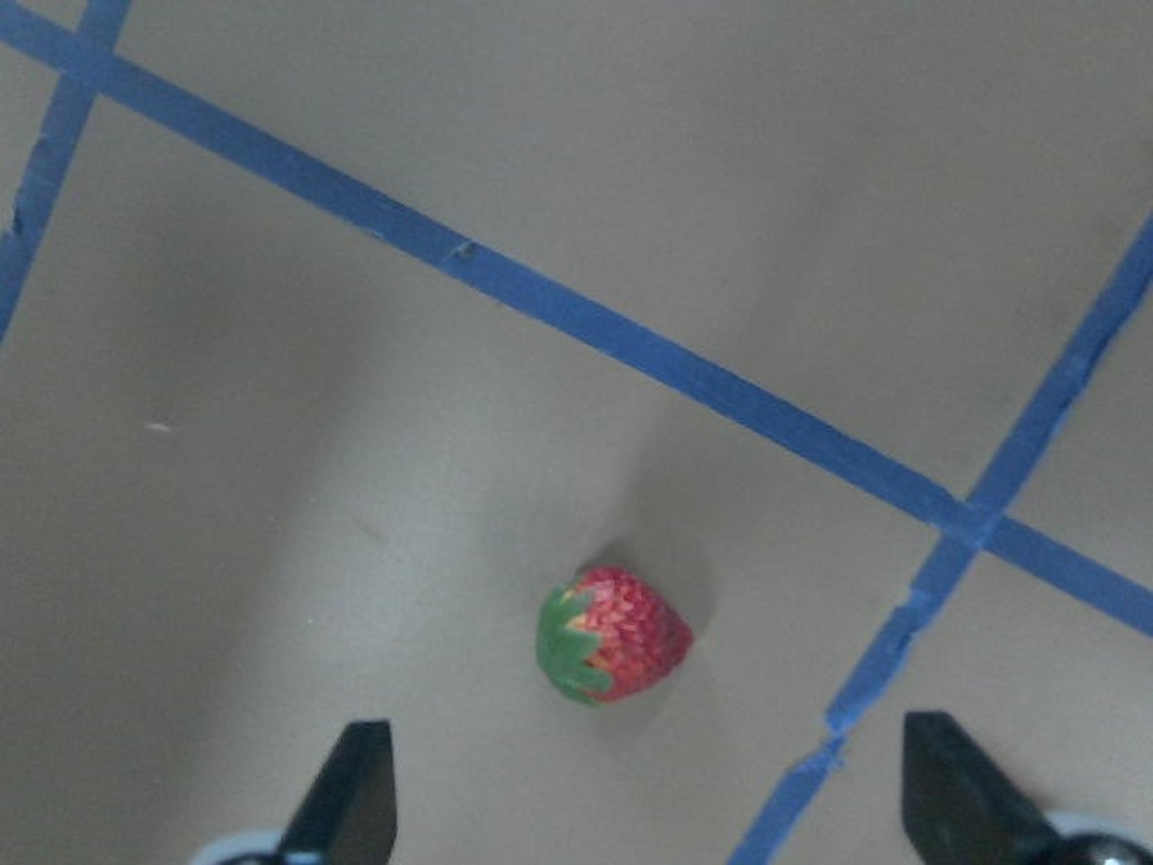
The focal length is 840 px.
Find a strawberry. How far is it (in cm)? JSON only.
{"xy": [609, 638], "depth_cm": 18.3}
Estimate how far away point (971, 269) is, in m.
0.190
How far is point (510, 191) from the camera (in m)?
0.194
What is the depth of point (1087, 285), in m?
0.189
